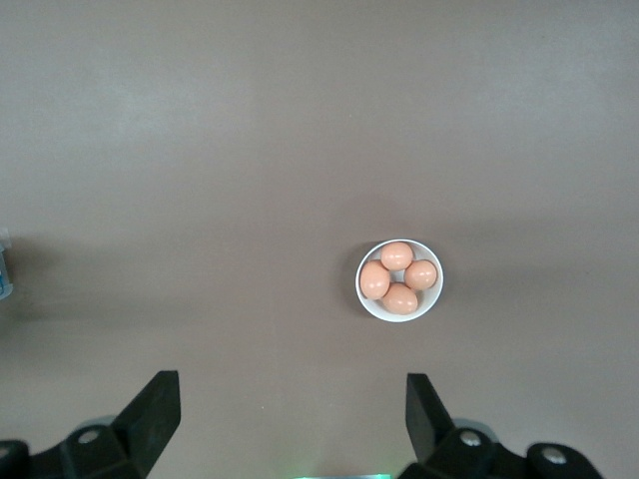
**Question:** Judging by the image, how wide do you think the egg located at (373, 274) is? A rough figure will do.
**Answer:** 4cm.

